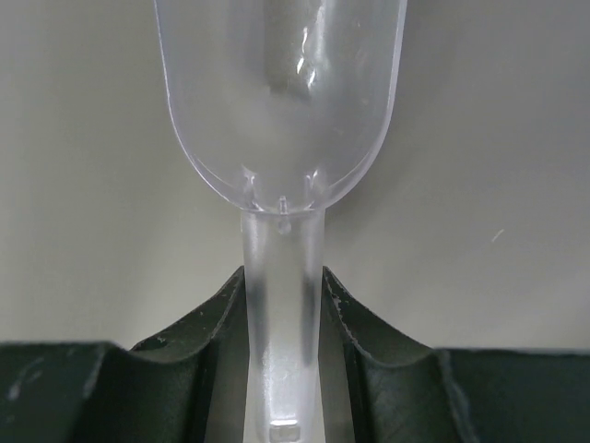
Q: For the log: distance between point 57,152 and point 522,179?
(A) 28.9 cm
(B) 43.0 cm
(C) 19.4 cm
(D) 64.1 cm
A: C
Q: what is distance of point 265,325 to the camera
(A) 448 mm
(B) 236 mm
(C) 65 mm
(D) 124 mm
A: D
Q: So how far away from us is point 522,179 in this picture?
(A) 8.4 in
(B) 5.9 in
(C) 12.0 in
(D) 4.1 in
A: B
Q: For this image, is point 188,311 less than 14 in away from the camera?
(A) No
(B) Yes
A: B
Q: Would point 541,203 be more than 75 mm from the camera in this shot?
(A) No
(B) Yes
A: B
